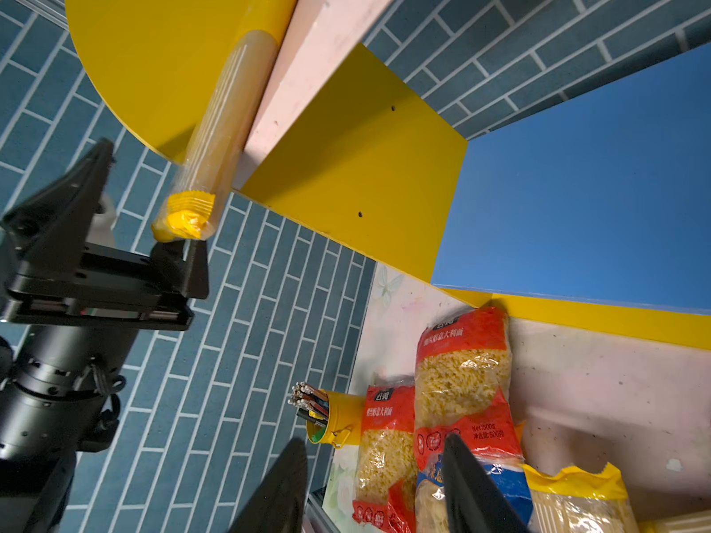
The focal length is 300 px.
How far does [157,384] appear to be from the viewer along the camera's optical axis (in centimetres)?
57.7

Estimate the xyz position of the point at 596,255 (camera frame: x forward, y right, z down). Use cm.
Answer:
(24.5, 20.4, -0.9)

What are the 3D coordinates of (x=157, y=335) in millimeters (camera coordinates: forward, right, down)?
(584, -375, 123)

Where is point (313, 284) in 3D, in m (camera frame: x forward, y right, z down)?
(0.762, -0.101, 0.044)

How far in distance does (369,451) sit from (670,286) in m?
0.466

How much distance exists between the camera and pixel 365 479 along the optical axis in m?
0.500

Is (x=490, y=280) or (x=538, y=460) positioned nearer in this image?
(x=490, y=280)

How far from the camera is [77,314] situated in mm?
180

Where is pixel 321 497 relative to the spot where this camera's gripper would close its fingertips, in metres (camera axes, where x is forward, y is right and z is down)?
(0.601, -0.083, 0.455)

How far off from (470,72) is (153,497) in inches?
34.39

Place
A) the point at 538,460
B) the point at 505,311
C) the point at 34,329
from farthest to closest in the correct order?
the point at 505,311 → the point at 538,460 → the point at 34,329

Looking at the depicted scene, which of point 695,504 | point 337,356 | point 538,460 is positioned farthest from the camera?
point 337,356

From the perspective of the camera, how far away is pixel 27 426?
0.190 metres

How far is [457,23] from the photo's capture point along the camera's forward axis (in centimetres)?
39.6

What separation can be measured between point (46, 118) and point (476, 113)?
726 millimetres

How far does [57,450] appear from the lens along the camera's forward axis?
206 millimetres

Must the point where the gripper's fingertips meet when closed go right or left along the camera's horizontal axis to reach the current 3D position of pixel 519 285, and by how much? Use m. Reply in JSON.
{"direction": "right", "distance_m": 0.161}

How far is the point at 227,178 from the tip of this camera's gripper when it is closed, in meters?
0.163

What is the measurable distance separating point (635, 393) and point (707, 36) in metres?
0.386

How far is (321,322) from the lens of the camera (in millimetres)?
765

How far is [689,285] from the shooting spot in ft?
0.630

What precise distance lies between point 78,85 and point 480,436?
821mm

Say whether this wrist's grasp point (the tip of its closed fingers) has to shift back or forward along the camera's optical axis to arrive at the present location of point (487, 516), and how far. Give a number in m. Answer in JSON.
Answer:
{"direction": "back", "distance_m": 0.033}

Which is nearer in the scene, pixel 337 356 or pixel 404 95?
pixel 404 95

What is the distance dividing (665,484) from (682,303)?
191mm

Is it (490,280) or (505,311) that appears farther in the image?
(505,311)

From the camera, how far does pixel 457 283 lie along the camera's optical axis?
14.15 inches
